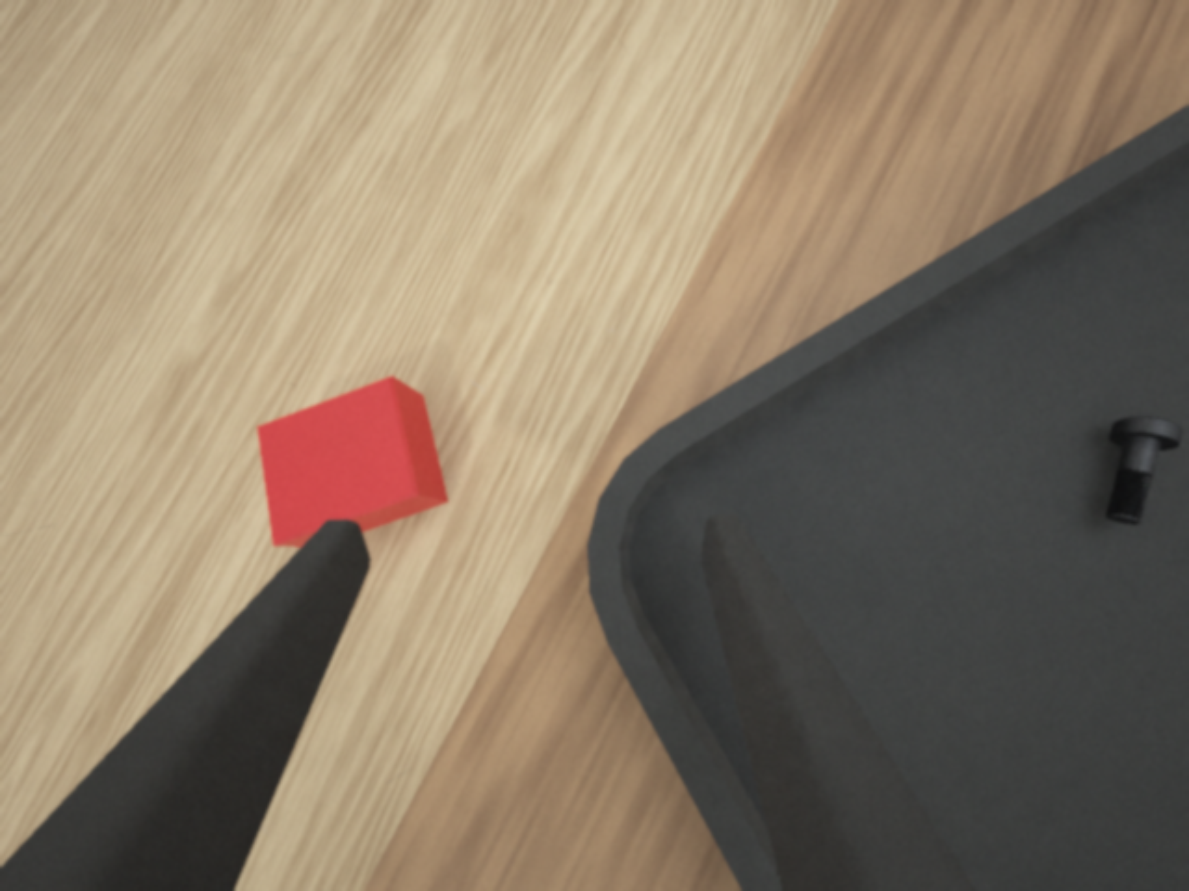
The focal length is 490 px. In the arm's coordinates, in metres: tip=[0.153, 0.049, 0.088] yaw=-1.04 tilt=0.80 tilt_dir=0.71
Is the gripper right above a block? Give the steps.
Block: pixel (350, 461)
Going straight down, the gripper lands at: (573, 544)
Offset right in the picture ~ -0.059 m
Offset up in the picture ~ 0.023 m
Picture right, in the arm's axes = (cos(yaw), sin(yaw)) = (cos(-1.04), sin(-1.04)) = (0.506, -0.862)
Picture up, in the arm's axes = (-sin(yaw), cos(yaw)) = (0.862, 0.506)
Move = offset right * picture right + offset up * picture up = -0.059 * (0.506, -0.862) + 0.023 * (0.862, 0.506) = (-0.010, 0.062) m
Target = tip + move = (0.153, 0.049) + (-0.010, 0.062) = (0.143, 0.111) m
Distance to move = sqrt((-0.010)**2 + 0.062**2) = 0.063 m
Lined up (within 0.02 m)? 0.063 >= 0.02, so no
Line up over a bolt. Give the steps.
Bolt: pixel (1137, 463)
Going straight down, the gripper lands at: (573, 544)
Offset right in the picture ~ 0.136 m
Offset up in the picture ~ 0.016 m
Picture right, in the arm's axes = (cos(yaw), sin(yaw)) = (cos(-1.04), sin(-1.04)) = (0.506, -0.862)
Picture up, in the arm's axes = (-sin(yaw), cos(yaw)) = (0.862, 0.506)
Move = offset right * picture right + offset up * picture up = 0.136 * (0.506, -0.862) + 0.016 * (0.862, 0.506) = (0.083, -0.109) m
Target = tip + move = (0.153, 0.049) + (0.083, -0.109) = (0.236, -0.060) m
Distance to move = sqrt(0.083**2 + (-0.109)**2) = 0.137 m
Lined up before the move (within 0.02 m)? 0.137 >= 0.02, so no
